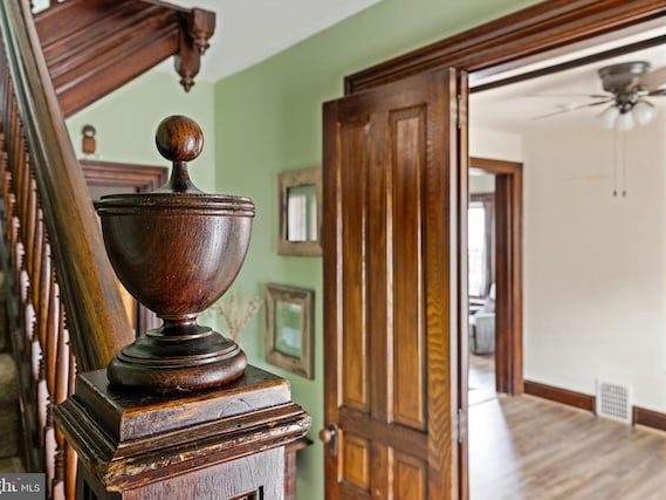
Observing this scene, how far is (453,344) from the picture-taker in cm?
193

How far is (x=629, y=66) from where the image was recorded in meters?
3.11

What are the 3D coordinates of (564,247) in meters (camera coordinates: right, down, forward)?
(2.23, -0.02, 5.20)

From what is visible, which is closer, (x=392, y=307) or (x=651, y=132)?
(x=392, y=307)

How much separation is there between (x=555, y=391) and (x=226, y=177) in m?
3.76

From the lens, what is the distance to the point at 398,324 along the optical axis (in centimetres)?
211

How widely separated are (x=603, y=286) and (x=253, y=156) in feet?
11.4

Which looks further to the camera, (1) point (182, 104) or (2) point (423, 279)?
(1) point (182, 104)

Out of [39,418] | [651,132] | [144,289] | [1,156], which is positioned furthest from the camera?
[651,132]

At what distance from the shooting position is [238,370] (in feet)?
1.64

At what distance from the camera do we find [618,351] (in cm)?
476

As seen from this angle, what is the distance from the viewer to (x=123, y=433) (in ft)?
1.38

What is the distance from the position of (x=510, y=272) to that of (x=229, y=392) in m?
5.32

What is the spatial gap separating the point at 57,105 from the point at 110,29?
140 cm

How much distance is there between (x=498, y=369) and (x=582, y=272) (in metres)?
1.30

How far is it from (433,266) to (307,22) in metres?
1.40

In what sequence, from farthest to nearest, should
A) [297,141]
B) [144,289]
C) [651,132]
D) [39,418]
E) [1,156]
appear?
[651,132] > [297,141] > [1,156] > [39,418] > [144,289]

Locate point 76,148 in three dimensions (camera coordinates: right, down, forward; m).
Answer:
(-1.47, -0.58, 3.13)

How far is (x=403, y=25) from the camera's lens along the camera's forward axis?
2239mm

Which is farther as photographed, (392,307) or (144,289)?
(392,307)

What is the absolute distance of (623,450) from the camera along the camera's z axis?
408 centimetres

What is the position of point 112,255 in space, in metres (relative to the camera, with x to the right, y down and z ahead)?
(-0.19, 0.01, 0.48)

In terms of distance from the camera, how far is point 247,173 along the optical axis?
3.35 metres
